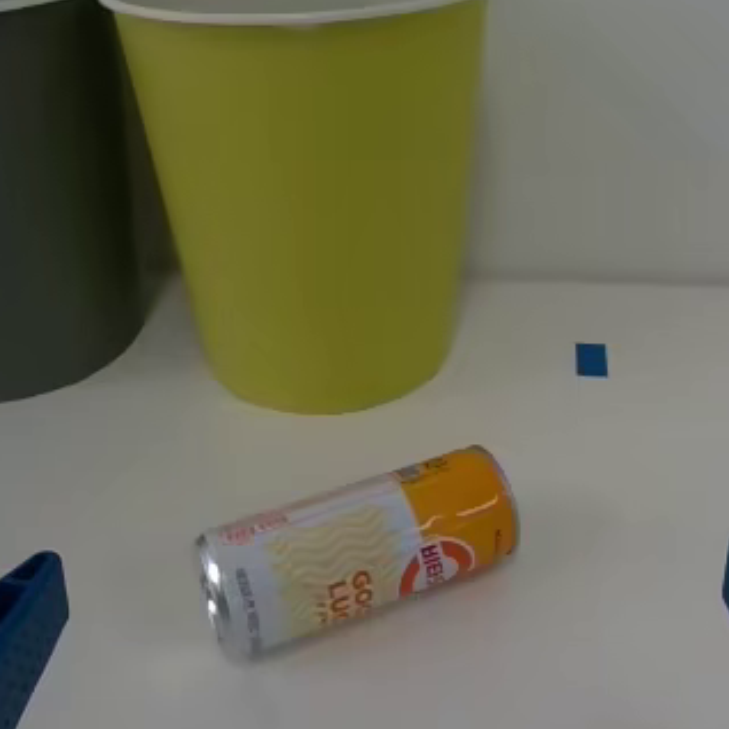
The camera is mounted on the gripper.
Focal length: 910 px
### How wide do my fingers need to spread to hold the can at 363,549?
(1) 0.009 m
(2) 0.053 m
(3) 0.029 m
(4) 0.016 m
2

